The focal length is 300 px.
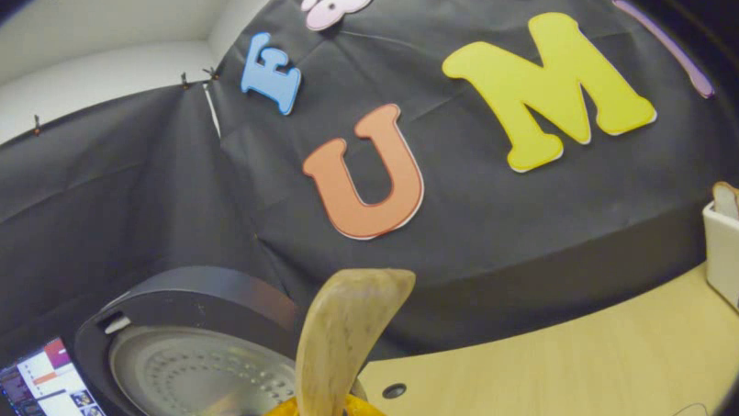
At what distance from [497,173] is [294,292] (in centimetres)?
74.0

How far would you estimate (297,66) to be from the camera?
0.80m

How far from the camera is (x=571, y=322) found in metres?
0.48

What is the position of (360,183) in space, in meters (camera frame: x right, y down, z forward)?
(-0.021, -0.071, 0.759)

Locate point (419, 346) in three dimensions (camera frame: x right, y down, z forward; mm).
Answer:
(153, 419, 745)

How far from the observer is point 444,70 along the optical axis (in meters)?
0.58

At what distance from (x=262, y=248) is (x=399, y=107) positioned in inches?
26.71

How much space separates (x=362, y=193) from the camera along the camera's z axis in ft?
2.50

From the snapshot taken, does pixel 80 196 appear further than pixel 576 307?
Yes

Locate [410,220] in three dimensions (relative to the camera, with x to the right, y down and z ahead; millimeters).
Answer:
(96, 31, 702)

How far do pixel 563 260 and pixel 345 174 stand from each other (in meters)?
0.56

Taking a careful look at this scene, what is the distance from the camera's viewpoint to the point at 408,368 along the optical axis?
60.5 centimetres

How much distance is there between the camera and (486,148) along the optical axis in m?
0.59

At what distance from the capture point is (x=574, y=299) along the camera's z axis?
1.730 ft

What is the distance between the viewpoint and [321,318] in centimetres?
8.5

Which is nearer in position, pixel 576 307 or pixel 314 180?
pixel 576 307

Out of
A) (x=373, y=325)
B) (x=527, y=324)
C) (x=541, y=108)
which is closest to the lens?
(x=373, y=325)

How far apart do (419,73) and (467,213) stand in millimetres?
367

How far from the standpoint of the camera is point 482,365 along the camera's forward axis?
49.5 centimetres

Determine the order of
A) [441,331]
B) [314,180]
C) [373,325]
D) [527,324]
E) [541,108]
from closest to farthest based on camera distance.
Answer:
[373,325], [541,108], [527,324], [441,331], [314,180]

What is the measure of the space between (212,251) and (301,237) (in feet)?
1.01

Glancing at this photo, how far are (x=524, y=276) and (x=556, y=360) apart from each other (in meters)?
0.22
